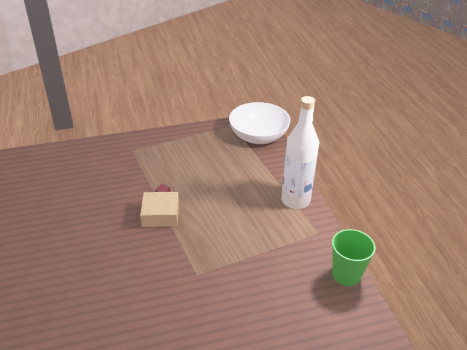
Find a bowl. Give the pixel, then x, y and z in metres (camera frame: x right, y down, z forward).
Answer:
[259, 122], at (0.080, -0.164, 1.630)

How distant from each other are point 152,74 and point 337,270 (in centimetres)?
258.1

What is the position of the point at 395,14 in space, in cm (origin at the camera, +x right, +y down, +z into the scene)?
(130.9, -129.7, 427.1)

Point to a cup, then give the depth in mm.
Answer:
(351, 249), 1181 mm

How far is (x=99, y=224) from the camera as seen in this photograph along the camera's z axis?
1294 mm

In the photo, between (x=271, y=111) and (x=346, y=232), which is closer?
(x=346, y=232)

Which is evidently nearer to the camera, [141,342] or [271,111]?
[141,342]

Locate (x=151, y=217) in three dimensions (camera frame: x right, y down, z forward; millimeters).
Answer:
(-197, 103, 1269)

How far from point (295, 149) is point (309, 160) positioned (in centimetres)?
4.6

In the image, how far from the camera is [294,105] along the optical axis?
3.192 meters

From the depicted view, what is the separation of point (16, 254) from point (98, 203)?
0.235 m

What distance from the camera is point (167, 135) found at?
1.584m

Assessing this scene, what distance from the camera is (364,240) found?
3.775ft

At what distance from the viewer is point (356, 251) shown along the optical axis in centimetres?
117.8

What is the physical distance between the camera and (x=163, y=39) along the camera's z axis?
386.2 centimetres

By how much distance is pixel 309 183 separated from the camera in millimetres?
1303

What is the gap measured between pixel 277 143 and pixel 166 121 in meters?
1.574

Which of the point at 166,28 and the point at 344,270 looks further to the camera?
the point at 166,28

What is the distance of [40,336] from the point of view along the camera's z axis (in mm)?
1050
